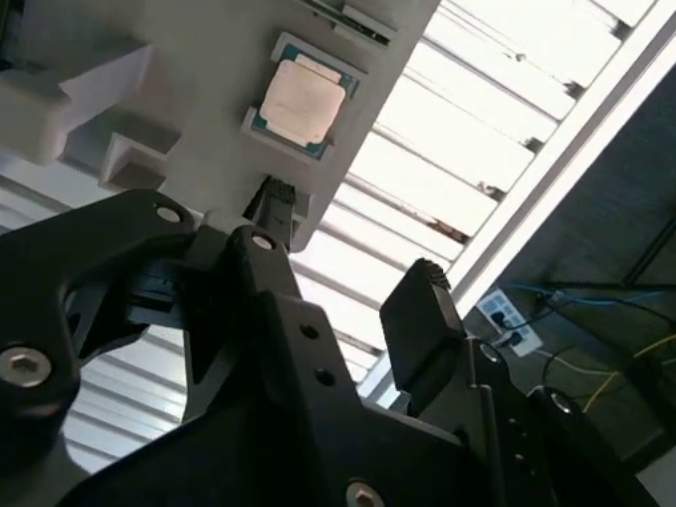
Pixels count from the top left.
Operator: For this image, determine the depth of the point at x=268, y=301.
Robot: 3.6 inches
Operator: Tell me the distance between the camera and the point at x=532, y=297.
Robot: 53.6 inches
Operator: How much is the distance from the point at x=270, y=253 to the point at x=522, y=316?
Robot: 54.2 inches
